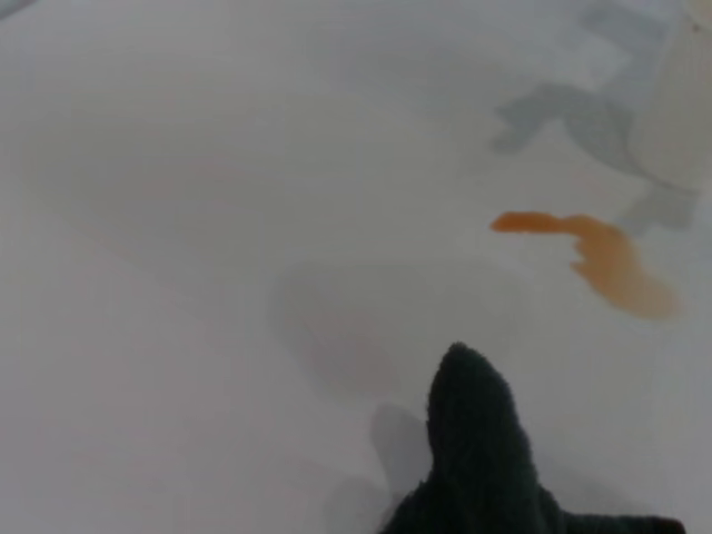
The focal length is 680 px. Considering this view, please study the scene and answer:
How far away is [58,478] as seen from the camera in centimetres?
20.8

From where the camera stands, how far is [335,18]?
1.340ft

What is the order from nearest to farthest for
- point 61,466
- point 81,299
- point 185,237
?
1. point 61,466
2. point 81,299
3. point 185,237

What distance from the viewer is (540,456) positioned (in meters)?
0.232

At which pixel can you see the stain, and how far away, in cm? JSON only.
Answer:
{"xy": [606, 253], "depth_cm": 30.3}

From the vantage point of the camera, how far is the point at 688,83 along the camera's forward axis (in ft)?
0.977

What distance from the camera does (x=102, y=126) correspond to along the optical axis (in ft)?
1.044

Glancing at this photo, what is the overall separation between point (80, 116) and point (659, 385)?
0.905 feet

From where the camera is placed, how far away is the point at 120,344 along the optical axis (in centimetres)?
24.2

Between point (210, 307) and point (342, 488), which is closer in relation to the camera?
point (342, 488)

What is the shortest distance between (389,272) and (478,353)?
52 millimetres

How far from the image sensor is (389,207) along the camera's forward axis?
1.003 ft

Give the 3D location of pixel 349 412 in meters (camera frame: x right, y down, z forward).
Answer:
(0.001, 0.049, 0.235)

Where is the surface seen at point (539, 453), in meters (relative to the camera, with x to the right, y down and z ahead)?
(0.065, 0.063, 0.233)

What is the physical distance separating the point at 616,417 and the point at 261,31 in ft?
0.911

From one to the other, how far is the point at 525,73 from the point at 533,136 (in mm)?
58

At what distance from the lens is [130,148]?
311mm

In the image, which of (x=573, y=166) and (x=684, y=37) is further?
(x=573, y=166)
